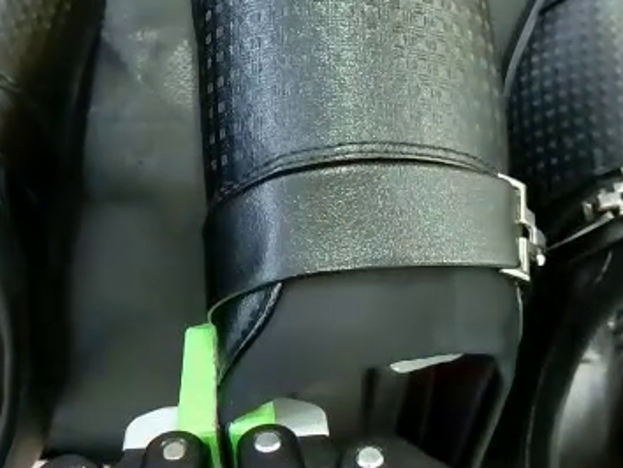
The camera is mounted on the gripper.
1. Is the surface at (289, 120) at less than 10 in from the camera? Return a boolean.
True
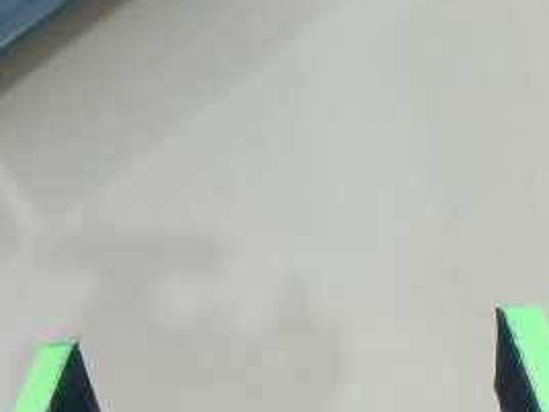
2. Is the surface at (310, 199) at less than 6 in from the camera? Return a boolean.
False
